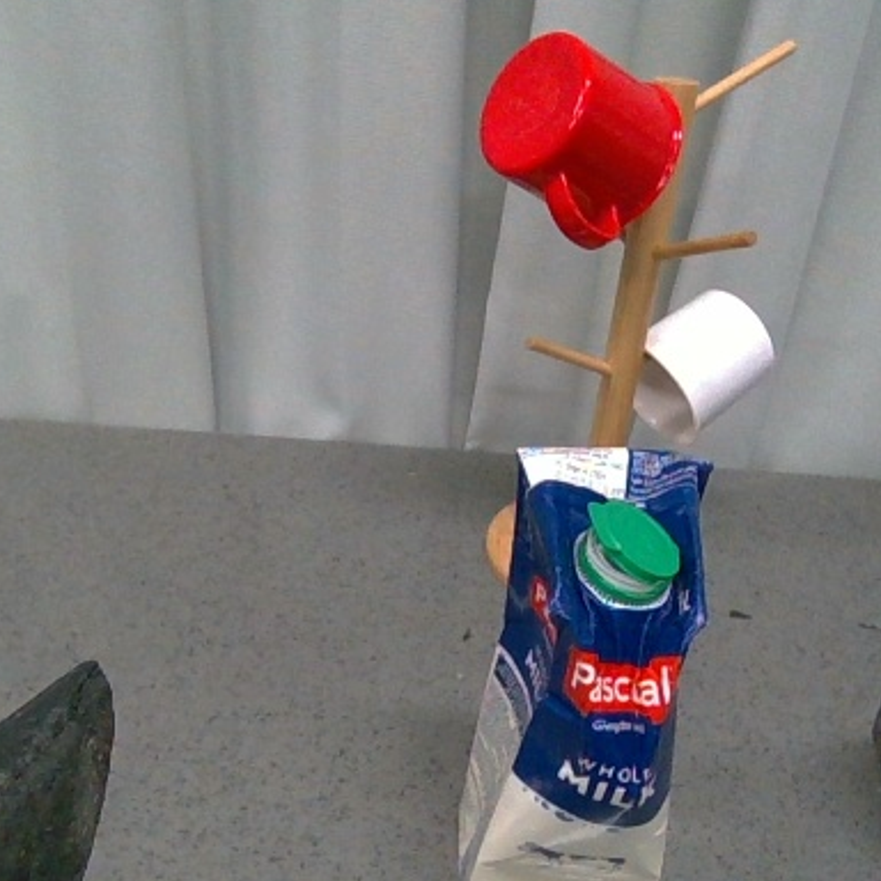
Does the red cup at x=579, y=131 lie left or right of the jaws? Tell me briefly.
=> Right, judging by the image.
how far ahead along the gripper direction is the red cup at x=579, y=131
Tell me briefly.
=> Around 13.7 in forward.
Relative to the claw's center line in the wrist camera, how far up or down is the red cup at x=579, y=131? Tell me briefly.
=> Looks like 0.8 in up.
